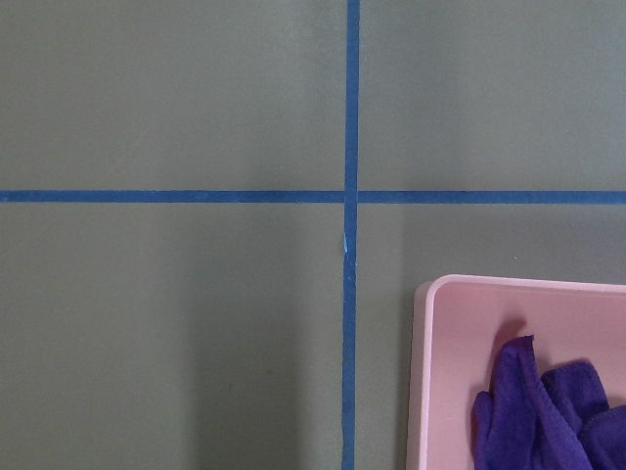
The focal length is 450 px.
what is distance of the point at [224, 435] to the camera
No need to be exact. 360 mm
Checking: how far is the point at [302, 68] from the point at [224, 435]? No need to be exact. 302 mm
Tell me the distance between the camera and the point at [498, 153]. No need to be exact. 355 mm
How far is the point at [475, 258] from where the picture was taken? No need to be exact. 352 mm
